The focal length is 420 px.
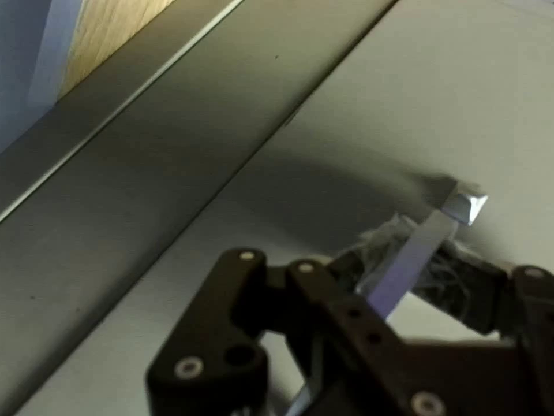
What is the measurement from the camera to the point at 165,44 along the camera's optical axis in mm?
258

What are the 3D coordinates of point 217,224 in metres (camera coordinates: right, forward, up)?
(-0.026, 0.192, -0.007)

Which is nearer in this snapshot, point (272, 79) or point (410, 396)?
point (410, 396)

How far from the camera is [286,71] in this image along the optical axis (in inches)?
9.02

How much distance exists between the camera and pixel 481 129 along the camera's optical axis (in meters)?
0.183

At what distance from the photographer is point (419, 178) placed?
0.179 metres

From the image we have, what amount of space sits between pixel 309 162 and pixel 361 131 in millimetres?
29

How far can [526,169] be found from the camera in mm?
171

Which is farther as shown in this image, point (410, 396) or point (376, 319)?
point (376, 319)

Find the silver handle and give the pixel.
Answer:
(397, 285)

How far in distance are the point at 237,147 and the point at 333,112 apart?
51 millimetres

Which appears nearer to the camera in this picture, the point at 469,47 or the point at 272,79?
the point at 469,47

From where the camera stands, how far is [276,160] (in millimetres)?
199

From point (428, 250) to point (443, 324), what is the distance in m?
0.024

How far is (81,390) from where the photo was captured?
7.02 inches

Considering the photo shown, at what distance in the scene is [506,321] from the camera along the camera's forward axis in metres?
0.090

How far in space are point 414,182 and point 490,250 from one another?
0.136ft

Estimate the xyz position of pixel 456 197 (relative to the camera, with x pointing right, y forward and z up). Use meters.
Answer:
(0.074, 0.169, 0.004)
